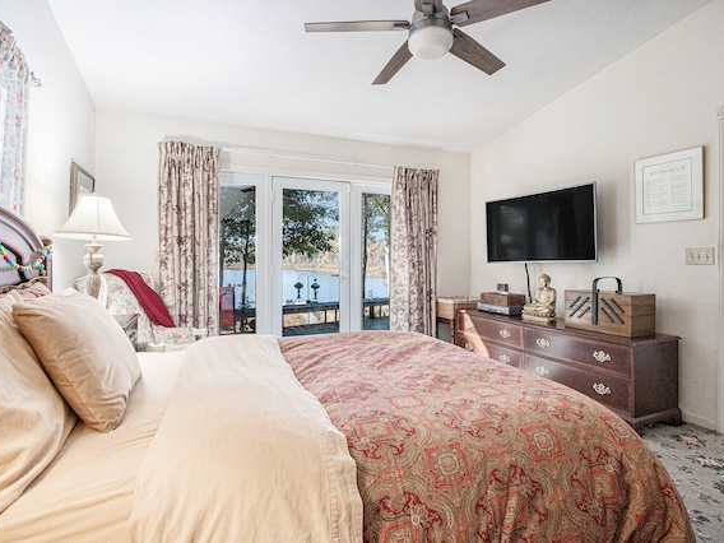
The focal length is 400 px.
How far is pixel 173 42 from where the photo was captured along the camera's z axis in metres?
2.54

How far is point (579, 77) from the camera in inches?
132

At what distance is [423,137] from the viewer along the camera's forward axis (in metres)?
4.22

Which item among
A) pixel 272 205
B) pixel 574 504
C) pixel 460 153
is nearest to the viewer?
pixel 574 504

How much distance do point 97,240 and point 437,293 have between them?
337cm

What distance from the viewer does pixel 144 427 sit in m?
1.05

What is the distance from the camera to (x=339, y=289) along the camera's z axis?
425 centimetres

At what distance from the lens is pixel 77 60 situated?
268 cm

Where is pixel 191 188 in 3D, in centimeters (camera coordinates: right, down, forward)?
(-150, -73, 345)

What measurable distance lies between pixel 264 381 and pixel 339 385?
28 cm

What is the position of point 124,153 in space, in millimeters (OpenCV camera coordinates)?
(-2048, -1014, 3352)

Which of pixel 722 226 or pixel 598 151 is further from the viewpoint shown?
pixel 598 151

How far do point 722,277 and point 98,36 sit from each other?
4245mm

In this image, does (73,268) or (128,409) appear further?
(73,268)

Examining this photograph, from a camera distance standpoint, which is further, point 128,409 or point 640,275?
point 640,275

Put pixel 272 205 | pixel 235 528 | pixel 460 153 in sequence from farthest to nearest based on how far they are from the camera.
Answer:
pixel 460 153
pixel 272 205
pixel 235 528

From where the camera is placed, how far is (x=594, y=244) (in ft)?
10.4

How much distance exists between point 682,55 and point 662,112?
37 centimetres

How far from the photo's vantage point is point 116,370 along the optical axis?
3.90 ft

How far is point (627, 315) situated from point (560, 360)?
559mm

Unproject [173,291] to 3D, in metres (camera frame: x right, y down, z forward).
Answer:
(-1.61, 0.17, 3.34)

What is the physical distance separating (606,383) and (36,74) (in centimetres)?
386

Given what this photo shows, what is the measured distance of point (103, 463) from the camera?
2.91 feet
